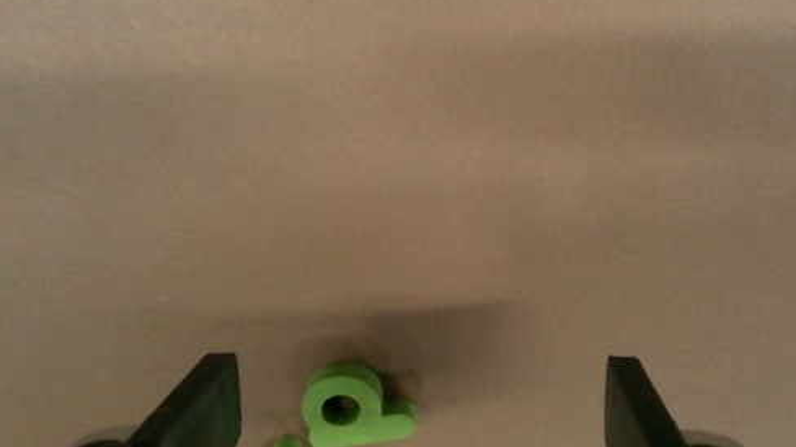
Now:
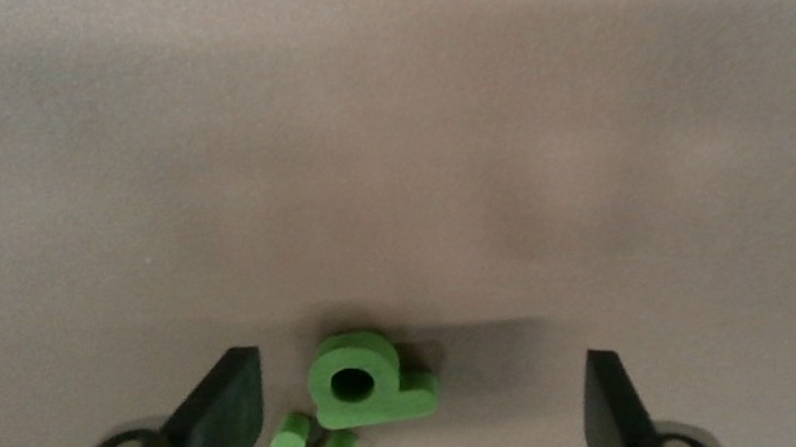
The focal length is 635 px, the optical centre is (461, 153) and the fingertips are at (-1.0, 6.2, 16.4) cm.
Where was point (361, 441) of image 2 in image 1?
out of view
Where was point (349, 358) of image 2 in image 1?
[339, 386]
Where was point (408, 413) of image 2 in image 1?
[390, 435]
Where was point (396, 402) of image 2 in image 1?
[379, 425]
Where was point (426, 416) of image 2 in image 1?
[406, 436]
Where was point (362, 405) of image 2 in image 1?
[349, 428]
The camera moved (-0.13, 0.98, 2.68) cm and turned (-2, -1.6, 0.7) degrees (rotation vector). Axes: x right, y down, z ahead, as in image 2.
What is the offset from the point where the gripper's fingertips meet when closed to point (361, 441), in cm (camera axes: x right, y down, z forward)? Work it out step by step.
In image 1: out of view, so can't triangulate
Estimated depth ~ 17.9 cm
Right of the camera = (x - centre x) * depth / focal length = (361 - 461) * 17.9 / 635 = -2.8 cm
Down from the camera = (y - centre y) * depth / focal length = (441 - 153) * 17.9 / 635 = 8.1 cm
From the fingertips = (right, down, depth) - fingertips = (-2.8, 8.1, 17.9) - (-1.0, 6.2, 16.4) = (-1.8, 1.9, 1.5) cm
Between the fingers? no
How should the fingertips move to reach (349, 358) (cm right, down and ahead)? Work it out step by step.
In image 1: (339, 386)
Lens distortion: small
With the camera's turn undone = (339, 386) rotated by (2, 1.6, -0.7) degrees = (361, 361)
Disparity in x = 361 - 349 = 12 px
Pixels from centre = 361 - 461 = -100 px
Depth = (focal length * move right - pixels from centre * move ahead) / disparity = (635 * (-0.13) - (-100) * 2.68) / 12 = (-82.55 - (-268)) / 12 = 185.45 / 12 = 15.5 cm
Right of the camera = (x - centre x) * depth / focal length = (349 - 461) * 15.5 / 635 = -2.7 cm
Down from the camera = (y - centre y) * depth / focal length = (358 - 153) * 15.5 / 635 = 5.0 cm
From the fingertips = (right, down, depth) - fingertips = (-2.7, 5.0, 15.5) - (-1.0, 6.2, 16.4) = (-1.7, -1.2, -0.9) cm
Between the fingers? maybe
